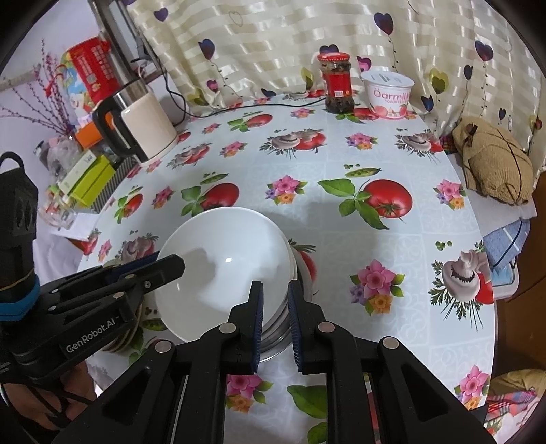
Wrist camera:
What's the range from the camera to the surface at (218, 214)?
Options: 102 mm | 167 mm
167 mm
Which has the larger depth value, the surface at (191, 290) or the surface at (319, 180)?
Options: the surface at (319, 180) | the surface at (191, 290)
the surface at (319, 180)
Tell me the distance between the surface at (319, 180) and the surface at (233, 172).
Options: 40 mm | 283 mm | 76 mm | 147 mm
147 mm
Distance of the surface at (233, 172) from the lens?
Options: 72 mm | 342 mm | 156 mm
342 mm
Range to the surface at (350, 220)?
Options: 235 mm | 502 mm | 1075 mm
235 mm
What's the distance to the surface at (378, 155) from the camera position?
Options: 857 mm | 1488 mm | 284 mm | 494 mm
284 mm
